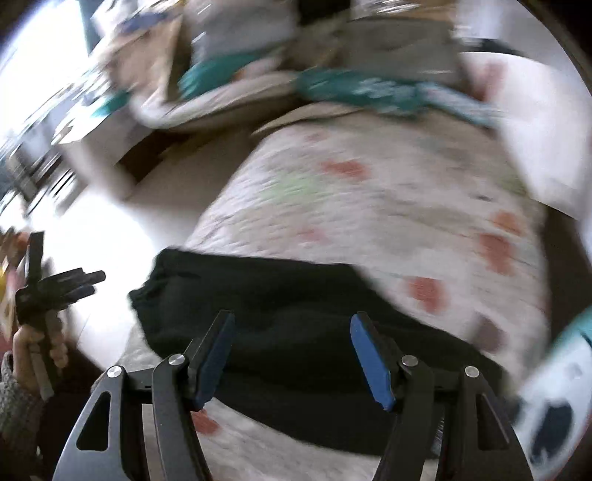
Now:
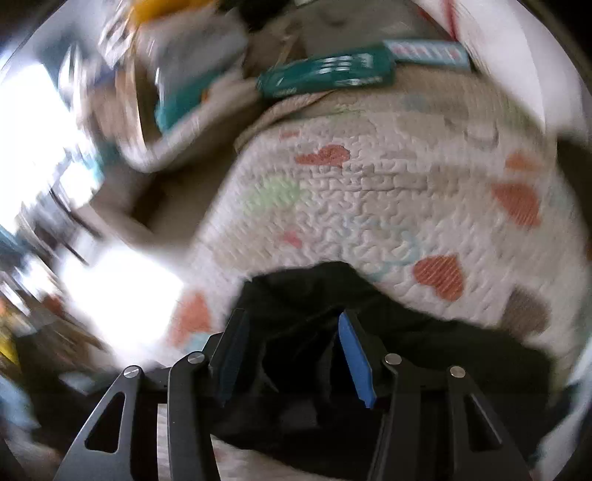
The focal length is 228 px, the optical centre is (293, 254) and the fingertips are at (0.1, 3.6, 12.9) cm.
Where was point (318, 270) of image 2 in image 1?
[327, 267]
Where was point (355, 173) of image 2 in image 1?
[372, 192]
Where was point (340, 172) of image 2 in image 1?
[359, 187]
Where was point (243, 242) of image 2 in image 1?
[258, 226]
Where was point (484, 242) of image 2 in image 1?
[466, 276]
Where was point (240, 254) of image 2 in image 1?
[254, 236]
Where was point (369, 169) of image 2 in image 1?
[384, 192]
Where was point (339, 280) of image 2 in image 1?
[344, 280]
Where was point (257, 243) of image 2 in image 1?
[272, 230]
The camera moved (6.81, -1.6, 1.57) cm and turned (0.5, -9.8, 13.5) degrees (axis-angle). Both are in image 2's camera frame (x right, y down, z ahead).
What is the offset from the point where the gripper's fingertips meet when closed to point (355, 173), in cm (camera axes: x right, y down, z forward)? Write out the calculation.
Match in image 1: (372, 192)
Lens distortion: small
With the camera's turn undone = (372, 192) rotated by (-0.5, 9.8, -13.5) degrees = (400, 167)
Parallax in x = 400 − 355 = 45 px
Pixels from centre = 400 − 293 = 107 px
Depth = (focal length × move right − pixels from centre × move ahead) ÷ parallax = (228 × 6.81 − 107 × 1.57) ÷ 45 = (1552.68 − 167.99) ÷ 45 = 1384.69 ÷ 45 = 30.8 cm
Right of the camera ≈ 9.1 cm
Down from the camera ≈ -11.8 cm
From the fingertips = (right, down, depth) − fingertips = (9.1, -11.8, 30.8) − (0.1, 3.6, 12.9) = (9.0, -15.4, 17.9) cm
Between the fingers? no
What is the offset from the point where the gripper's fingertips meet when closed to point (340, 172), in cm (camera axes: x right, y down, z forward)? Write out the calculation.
Match in image 1: (359, 187)
Lens distortion: small
With the camera's turn undone = (359, 187) rotated by (-0.5, 9.8, -13.5) degrees = (384, 166)
Parallax in x = 384 − 340 = 44 px
Pixels from centre = 384 − 293 = 91 px
Depth = (focal length × move right − pixels from centre × move ahead) ÷ parallax = (228 × 6.81 − 91 × 1.57) ÷ 44 = (1552.68 − 142.87) ÷ 44 = 1409.81 ÷ 44 = 32.0 cm
Right of the camera ≈ 7.1 cm
Down from the camera ≈ -12.2 cm
From the fingertips = (right, down, depth) − fingertips = (7.1, -12.2, 32.0) − (0.1, 3.6, 12.9) = (7.0, -15.8, 19.1) cm
Between the fingers? no
